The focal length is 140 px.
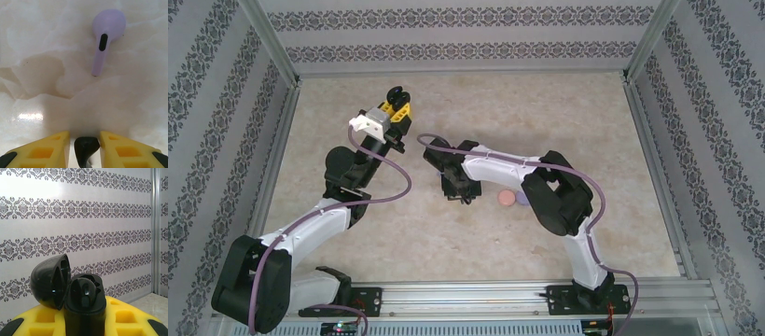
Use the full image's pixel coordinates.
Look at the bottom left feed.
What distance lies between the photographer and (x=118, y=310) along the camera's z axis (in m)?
0.067

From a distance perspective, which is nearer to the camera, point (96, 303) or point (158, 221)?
point (96, 303)

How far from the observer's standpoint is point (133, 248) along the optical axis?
0.750m

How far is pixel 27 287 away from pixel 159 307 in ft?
1.983

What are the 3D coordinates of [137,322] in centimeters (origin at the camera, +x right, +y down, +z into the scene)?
(2.3, 3.1, 6.1)

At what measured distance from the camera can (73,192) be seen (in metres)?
0.556

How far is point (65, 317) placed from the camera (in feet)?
0.203

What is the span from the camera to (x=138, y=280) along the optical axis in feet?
2.599

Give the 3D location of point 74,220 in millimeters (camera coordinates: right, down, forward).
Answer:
(-39, -127, 566)

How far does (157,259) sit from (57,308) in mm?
878

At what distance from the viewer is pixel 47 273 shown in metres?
0.064

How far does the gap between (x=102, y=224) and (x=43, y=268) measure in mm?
591

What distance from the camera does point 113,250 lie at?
0.682 metres

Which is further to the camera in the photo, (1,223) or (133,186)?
(133,186)

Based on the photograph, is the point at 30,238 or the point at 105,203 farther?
the point at 105,203

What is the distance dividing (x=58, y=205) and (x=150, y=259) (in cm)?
62.5

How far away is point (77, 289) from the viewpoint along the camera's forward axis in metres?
0.068
